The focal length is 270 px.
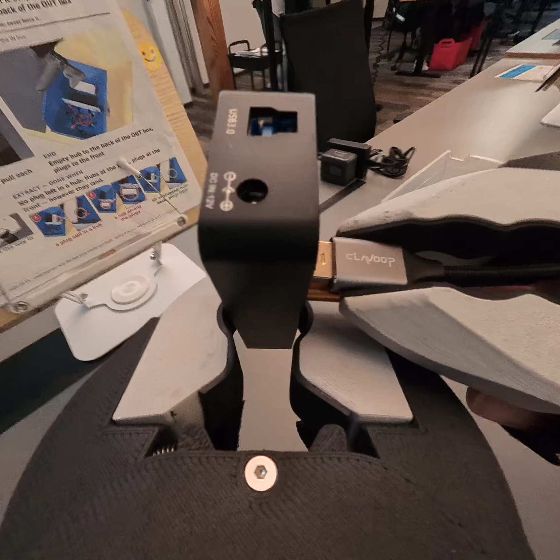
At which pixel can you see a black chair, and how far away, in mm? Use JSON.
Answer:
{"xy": [327, 64], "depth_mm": 855}

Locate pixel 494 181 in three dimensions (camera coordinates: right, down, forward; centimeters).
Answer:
(6.4, -2.9, 8.5)

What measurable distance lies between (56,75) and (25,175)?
0.329ft

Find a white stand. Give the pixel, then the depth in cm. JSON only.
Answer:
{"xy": [96, 322], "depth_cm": 41.3}

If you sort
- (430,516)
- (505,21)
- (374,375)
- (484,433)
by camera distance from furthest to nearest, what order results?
1. (505,21)
2. (484,433)
3. (374,375)
4. (430,516)

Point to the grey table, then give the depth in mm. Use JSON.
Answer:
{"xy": [470, 109], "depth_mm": 946}

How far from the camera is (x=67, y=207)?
0.282m

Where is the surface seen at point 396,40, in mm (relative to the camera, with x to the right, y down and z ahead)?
(1824, -3790, 4458)

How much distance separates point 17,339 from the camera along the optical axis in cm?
40.6

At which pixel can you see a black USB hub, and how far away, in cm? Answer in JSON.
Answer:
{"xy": [261, 186], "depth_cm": 5.8}

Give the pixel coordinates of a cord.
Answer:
[391,165]

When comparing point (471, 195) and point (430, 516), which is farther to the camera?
point (471, 195)

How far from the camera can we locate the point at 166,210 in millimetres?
341

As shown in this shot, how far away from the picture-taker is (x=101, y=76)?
276mm

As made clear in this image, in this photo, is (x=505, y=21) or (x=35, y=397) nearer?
(x=35, y=397)

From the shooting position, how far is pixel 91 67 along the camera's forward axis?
0.269 meters

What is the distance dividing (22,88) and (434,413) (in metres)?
0.388

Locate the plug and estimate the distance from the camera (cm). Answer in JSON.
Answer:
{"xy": [369, 263], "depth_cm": 7.9}

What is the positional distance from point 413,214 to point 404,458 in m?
0.060

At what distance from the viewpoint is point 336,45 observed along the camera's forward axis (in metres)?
0.871

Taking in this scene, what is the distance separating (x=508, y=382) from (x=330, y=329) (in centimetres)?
4.4

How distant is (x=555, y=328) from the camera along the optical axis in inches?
2.55

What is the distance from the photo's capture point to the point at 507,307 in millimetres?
66
